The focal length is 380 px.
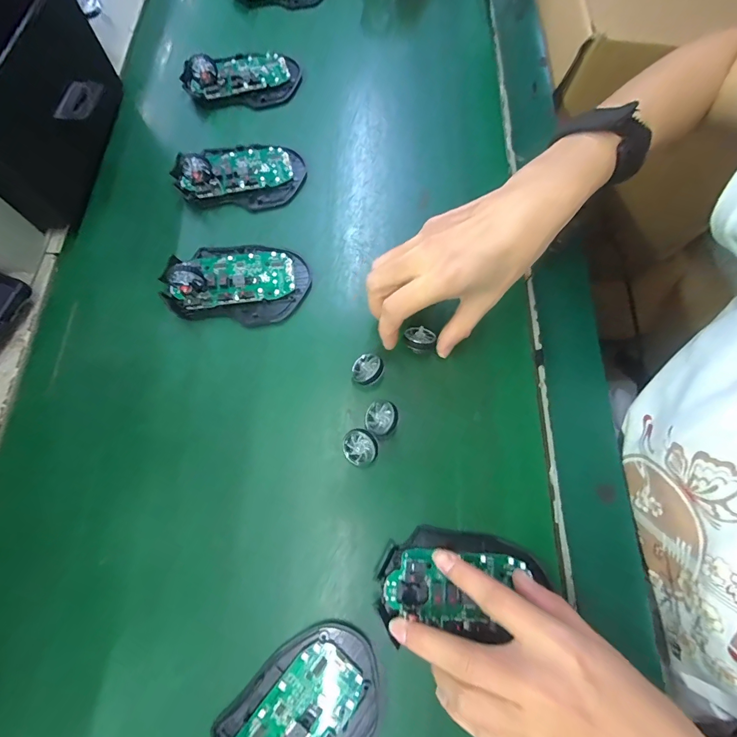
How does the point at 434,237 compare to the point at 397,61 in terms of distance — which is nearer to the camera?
the point at 434,237

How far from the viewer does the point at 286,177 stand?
352 millimetres

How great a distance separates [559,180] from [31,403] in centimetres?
40.3

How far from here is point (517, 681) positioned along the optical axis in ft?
0.631

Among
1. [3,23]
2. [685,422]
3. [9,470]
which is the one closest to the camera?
[685,422]

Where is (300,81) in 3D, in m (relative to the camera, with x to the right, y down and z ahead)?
(-0.073, -0.309, 0.406)

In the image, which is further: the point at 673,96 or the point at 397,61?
the point at 397,61

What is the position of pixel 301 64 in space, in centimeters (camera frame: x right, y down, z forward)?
(-7.3, -33.2, 41.1)

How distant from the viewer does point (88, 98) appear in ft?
1.027

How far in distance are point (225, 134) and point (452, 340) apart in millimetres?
321

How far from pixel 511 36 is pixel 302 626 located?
0.615 meters

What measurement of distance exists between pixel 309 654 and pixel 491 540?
0.459ft

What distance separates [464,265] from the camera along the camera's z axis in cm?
23.1

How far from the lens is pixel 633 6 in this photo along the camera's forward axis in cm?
54.2

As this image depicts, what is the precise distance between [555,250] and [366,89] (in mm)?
274

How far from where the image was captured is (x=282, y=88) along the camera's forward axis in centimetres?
39.5

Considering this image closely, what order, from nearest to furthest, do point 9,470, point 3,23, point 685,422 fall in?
point 685,422
point 9,470
point 3,23

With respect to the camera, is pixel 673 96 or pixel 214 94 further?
pixel 214 94

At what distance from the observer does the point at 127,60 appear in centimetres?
40.9

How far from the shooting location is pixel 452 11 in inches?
17.92

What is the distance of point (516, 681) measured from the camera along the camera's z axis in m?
0.192

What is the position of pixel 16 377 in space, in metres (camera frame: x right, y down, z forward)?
(-0.269, 0.007, 0.288)

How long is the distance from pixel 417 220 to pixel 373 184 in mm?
55
